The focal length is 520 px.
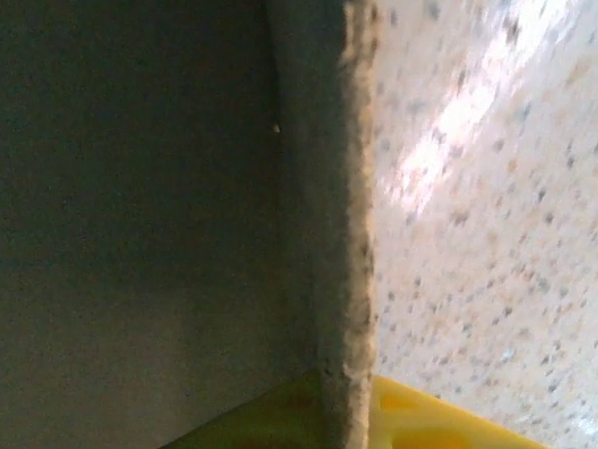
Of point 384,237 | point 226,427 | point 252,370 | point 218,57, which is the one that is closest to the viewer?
point 226,427

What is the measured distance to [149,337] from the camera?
0.478 ft

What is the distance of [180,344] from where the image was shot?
0.484 ft

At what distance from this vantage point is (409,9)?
0.091m

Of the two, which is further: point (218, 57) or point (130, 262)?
point (130, 262)

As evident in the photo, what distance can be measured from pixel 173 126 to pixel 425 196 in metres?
0.057

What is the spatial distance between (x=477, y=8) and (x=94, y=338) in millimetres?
125

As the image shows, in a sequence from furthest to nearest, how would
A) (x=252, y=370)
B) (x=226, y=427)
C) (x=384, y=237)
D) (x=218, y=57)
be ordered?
(x=252, y=370), (x=384, y=237), (x=218, y=57), (x=226, y=427)

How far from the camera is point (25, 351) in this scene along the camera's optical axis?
148 mm

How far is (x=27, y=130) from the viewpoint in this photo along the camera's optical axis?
0.355ft

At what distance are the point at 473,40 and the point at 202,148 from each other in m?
0.059

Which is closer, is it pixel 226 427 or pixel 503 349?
pixel 226 427

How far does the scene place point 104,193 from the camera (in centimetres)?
11.9

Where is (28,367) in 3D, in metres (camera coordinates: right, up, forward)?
(-0.076, -0.040, 0.152)

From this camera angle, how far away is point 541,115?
4.08 inches

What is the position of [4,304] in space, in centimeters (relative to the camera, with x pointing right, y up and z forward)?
(-7.5, -2.0, 13.9)

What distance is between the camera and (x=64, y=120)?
0.107 meters

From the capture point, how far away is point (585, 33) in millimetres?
93

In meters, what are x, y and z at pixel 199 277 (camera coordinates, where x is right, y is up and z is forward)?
(-0.025, -0.013, 0.134)

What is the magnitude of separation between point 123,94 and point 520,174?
0.282 feet

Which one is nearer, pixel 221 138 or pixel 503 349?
pixel 221 138

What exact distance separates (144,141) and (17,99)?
0.024m
